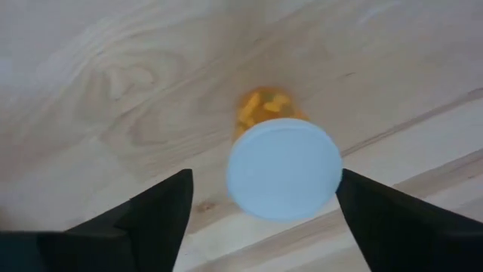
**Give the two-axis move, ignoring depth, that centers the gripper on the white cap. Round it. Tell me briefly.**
About 1 centimetre right and 1 centimetre up.

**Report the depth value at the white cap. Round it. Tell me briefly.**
Around 9 centimetres.

